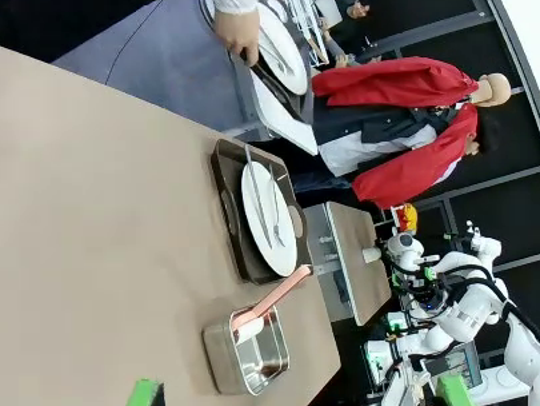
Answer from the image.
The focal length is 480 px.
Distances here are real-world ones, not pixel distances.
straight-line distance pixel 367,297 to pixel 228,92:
6.2 ft
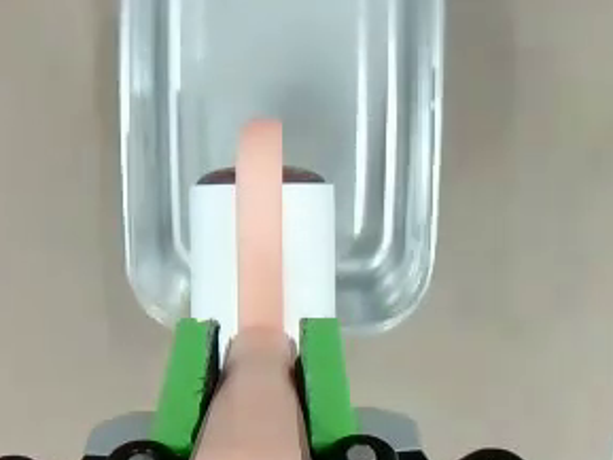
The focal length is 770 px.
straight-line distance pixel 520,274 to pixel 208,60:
0.6 ft
